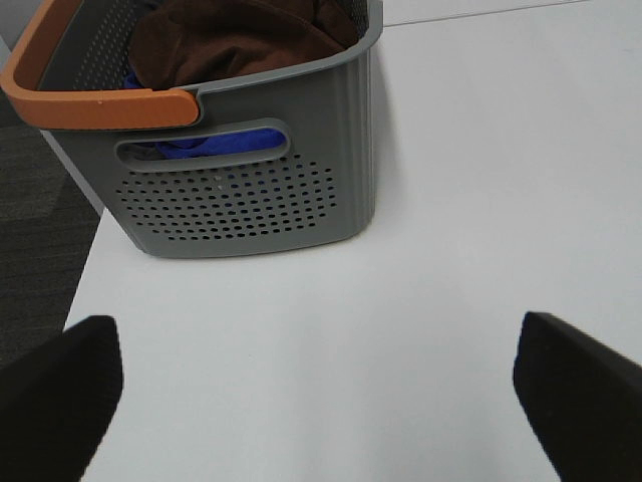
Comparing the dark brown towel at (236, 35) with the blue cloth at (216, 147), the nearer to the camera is the blue cloth.
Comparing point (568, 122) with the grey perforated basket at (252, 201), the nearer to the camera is the grey perforated basket at (252, 201).
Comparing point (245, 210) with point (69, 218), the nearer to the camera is point (245, 210).
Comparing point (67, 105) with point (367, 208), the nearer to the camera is point (67, 105).
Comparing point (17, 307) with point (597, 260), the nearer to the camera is point (597, 260).
